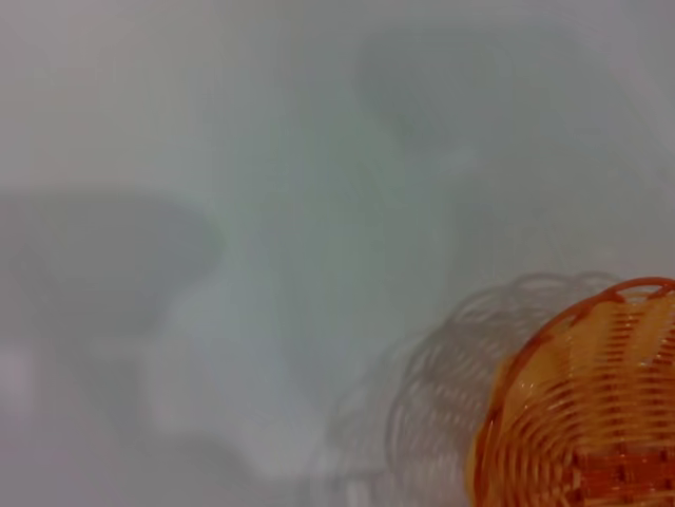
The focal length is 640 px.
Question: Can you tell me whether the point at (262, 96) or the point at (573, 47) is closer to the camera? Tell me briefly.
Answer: The point at (262, 96), by the look of it.

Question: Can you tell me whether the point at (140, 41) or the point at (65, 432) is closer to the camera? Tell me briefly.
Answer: The point at (65, 432), by the look of it.

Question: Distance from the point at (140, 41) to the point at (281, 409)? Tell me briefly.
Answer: About 0.148 metres apart.

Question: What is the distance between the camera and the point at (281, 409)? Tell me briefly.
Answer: About 0.231 metres.

